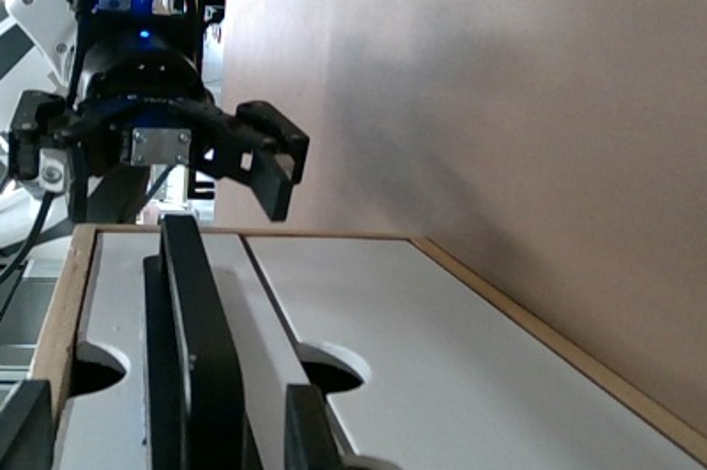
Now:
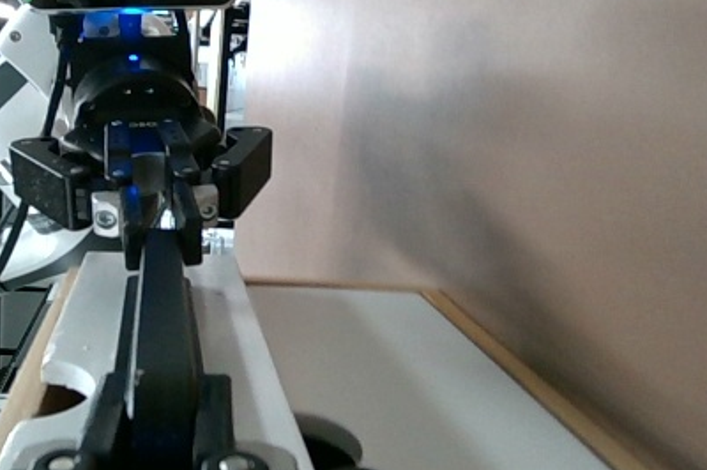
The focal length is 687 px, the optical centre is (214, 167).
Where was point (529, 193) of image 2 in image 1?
[511, 142]
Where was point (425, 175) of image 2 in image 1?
[409, 132]
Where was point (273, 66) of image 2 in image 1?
[252, 34]
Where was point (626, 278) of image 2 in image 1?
[602, 213]
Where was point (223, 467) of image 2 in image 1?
on the gripper
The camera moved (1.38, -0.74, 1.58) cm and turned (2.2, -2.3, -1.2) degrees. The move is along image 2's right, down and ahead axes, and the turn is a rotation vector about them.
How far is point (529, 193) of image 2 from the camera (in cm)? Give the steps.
In image 1: (511, 142)
Lens distortion: small
Without the rotation = (511, 142) rotated by (-2.2, 2.3, 1.2) degrees = (544, 175)
Shift in y = 175 - 193 = -18 px
Pixels from centre = 175 - 167 = 8 px
Depth = (focal length × move down - pixels from centre × move ahead) / shift = (687 × (-0.74) - 8 × 1.58) / (-18) = (-508.38 - 12.64) / (-18) = -521.02 / (-18) = 28.9 cm
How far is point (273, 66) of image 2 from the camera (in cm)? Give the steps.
In image 1: (252, 34)
Lens distortion: small
Without the rotation = (252, 34) rotated by (-2.2, 2.3, 1.2) degrees = (282, 62)
Shift in x = 282 - 273 = 9 px, too small to triangulate
Depth ≈ 101.9 cm
